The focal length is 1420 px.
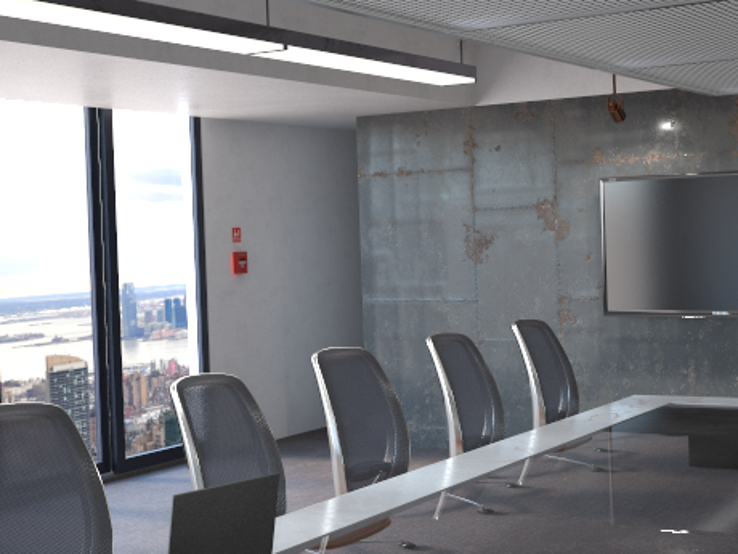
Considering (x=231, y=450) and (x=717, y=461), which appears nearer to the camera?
(x=231, y=450)

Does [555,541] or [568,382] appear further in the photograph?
[568,382]

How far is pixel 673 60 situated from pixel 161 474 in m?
5.22

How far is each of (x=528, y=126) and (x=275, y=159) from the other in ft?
7.48

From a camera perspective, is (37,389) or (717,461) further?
(37,389)

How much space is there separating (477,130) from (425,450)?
94.7 inches

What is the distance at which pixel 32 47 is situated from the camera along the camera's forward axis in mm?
6430

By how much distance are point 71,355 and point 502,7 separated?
18.8 feet

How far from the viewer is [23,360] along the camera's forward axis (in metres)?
9.05

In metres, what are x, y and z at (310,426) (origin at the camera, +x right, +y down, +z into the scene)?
(-0.50, 1.25, 11.97)

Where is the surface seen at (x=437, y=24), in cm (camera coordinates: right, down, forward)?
(23, -84, 476)

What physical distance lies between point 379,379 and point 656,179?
14.5ft

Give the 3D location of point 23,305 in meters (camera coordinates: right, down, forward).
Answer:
(-2.23, 0.19, 9.06)

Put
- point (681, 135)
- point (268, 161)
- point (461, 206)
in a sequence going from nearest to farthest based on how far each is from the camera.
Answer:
1. point (681, 135)
2. point (461, 206)
3. point (268, 161)

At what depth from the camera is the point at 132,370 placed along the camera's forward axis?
32.6 ft

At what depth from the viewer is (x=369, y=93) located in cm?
927

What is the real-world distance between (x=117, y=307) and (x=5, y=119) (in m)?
1.59

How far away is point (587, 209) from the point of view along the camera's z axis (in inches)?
399

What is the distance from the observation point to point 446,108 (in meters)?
10.6

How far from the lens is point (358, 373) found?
5823 millimetres

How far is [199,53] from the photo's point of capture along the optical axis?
748cm

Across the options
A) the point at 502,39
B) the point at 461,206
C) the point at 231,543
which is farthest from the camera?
the point at 461,206

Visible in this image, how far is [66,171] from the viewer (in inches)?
372
